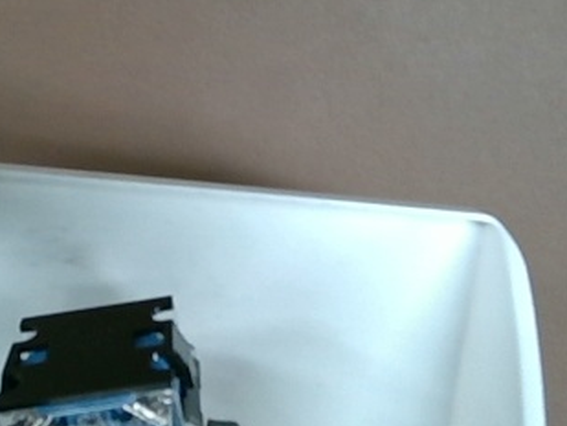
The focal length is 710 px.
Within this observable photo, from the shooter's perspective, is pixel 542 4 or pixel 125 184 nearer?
pixel 125 184

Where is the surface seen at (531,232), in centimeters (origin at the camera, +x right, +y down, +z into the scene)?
(11.3, 0.9, 35.1)

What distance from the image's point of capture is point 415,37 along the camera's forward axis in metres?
0.329

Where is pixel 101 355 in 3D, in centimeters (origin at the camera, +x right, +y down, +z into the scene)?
(-3.5, 2.7, 13.2)

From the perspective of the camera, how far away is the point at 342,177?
1.115 feet

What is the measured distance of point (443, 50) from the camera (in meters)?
0.331

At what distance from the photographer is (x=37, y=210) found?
20.7cm

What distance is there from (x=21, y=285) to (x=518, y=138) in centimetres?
23.3

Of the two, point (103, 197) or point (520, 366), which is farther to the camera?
point (103, 197)

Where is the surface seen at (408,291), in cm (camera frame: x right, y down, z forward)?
(3.4, 2.2, 20.7)

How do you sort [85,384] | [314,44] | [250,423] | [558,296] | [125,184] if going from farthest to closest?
1. [558,296]
2. [314,44]
3. [250,423]
4. [125,184]
5. [85,384]

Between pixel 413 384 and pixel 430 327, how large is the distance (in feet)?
0.065

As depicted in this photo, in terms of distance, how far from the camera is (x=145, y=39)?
320 millimetres

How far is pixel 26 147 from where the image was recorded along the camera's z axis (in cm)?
32.7

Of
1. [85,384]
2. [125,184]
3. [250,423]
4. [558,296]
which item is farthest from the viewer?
[558,296]

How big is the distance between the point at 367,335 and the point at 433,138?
0.148 meters

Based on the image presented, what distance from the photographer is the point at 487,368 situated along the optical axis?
0.644ft

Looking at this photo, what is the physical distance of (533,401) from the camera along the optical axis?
7.02 inches

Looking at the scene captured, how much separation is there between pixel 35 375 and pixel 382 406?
12.5cm

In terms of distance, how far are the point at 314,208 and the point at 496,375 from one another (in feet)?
0.207

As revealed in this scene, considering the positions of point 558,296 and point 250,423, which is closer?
point 250,423

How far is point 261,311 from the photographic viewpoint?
0.720 ft
